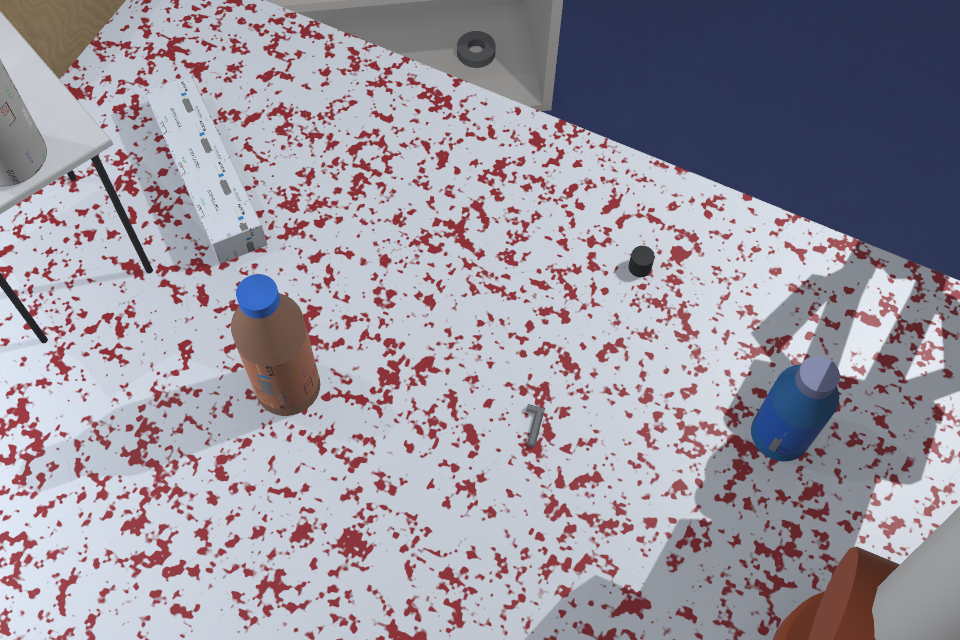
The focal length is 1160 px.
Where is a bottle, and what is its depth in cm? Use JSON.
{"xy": [796, 409], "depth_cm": 88.8}
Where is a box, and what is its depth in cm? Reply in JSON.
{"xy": [206, 169], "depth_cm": 104.8}
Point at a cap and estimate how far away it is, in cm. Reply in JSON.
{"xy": [641, 261], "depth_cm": 102.7}
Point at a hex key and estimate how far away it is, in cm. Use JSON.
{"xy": [535, 423], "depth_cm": 97.1}
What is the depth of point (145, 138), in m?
1.11
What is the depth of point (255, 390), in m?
0.95
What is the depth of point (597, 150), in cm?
110.7
